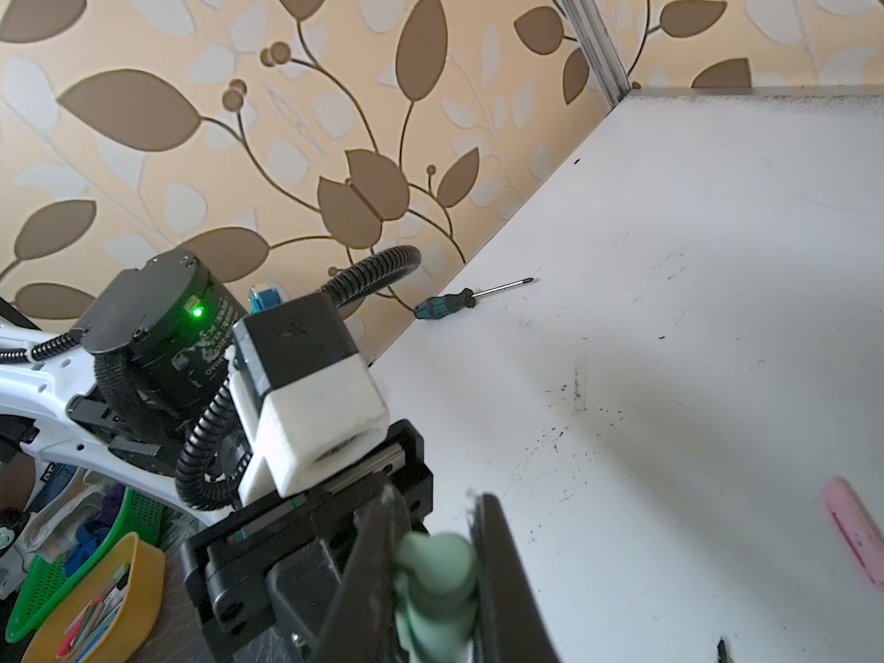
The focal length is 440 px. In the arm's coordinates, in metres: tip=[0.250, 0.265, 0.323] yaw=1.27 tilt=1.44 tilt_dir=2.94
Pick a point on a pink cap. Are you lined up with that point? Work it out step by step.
Pink cap: at (863, 536)
Where the gripper would land if it went straight down: (425, 526)
Error right in the image ≈ 0.114 m
Error up in the image ≈ 0.082 m, after correcting for the viewing angle (in raw pixels, the point is below the landing spot)
Image right, in the arm's axes = (cos(yaw), sin(yaw)) = (cos(1.27), sin(1.27)) = (0.296, 0.955)
Image up, in the arm's axes = (-sin(yaw), cos(yaw)) = (-0.955, 0.296)
Move = error right × image right + error up × image up = 0.114 × (0.296, 0.955) + 0.082 × (-0.955, 0.296) = (-0.045, 0.133) m
Target = tip + move = (0.250, 0.265) + (-0.045, 0.133) = (0.205, 0.398) m
Distance to move = √((-0.045)² + 0.133²) = 0.140 m
Lined up (within 0.02 m)? 0.140 ≥ 0.02, so no
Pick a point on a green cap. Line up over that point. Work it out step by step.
Green cap: at (436, 573)
Where the gripper would land if it went straight down: (425, 526)
Error right in the image ≈ 0.012 m
Error up in the image ≈ -0.016 m
Image right, in the arm's axes = (cos(yaw), sin(yaw)) = (cos(1.27), sin(1.27)) = (0.296, 0.955)
Image up, in the arm's axes = (-sin(yaw), cos(yaw)) = (-0.955, 0.296)
Move = error right × image right + error up × image up = 0.012 × (0.296, 0.955) + (-0.016) × (-0.955, 0.296) = (0.019, 0.007) m
Target = tip + move = (0.250, 0.265) + (0.019, 0.007) = (0.269, 0.272) m
Distance to move = √(0.019² + 0.007²) = 0.02025 m
Lined up before moving (within 0.02 m)? 0.02025 ≥ 0.02, so no
